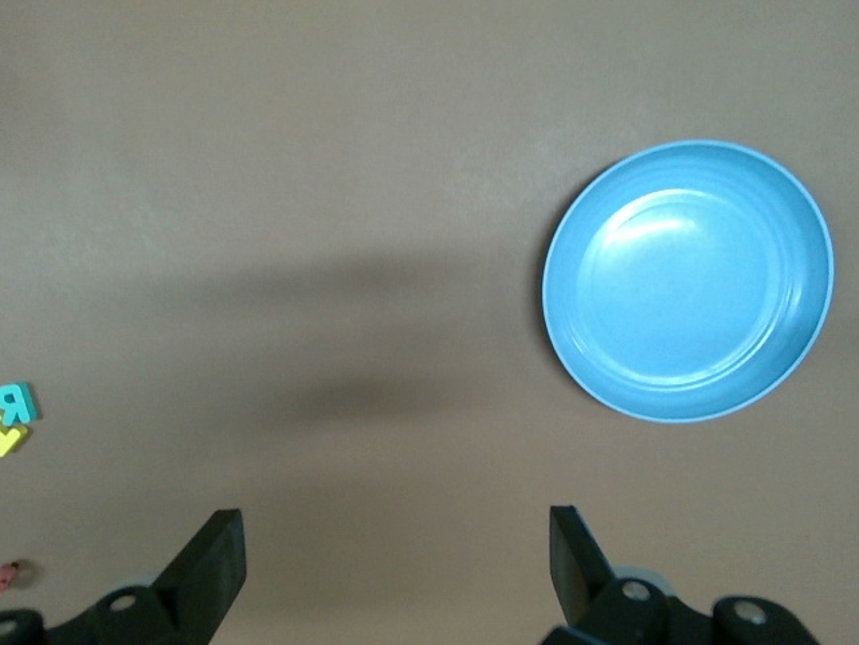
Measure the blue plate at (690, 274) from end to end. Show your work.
True span ≈ 19.4 cm
Edges: (544, 281), (832, 281)
Apparent span = 832 − 544 = 288 px
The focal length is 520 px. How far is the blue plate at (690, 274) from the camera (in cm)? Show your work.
Distance from the camera = focal length × true span / apparent span = 520 × 19.4 / 288 = 35.0 cm
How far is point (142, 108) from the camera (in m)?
0.382
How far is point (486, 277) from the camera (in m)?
0.390
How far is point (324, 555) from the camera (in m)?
0.443
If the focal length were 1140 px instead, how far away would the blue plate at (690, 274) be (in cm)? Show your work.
Distance from the camera = focal length × true span / apparent span = 1140 × 19.4 / 288 = 76.8 cm
